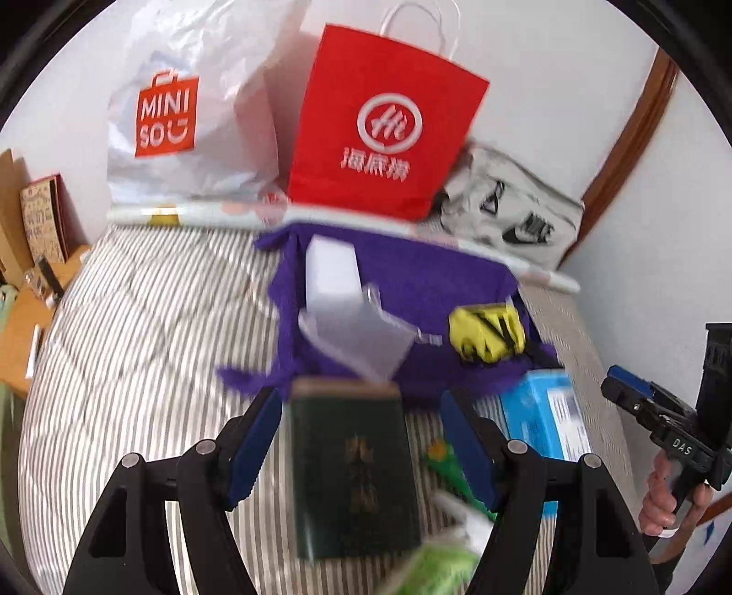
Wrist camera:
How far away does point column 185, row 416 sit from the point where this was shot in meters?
about 0.191 m

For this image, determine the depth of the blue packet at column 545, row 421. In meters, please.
about 0.222 m

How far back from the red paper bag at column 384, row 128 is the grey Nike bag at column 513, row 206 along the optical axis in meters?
about 0.094 m

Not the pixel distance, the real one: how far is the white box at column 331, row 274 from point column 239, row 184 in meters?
about 0.176 m

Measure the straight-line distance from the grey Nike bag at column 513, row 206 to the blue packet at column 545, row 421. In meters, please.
about 0.349 m

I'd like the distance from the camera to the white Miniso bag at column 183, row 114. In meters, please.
about 0.194 m

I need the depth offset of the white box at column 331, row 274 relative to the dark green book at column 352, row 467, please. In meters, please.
about 0.121 m

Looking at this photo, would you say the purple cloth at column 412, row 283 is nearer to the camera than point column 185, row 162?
no

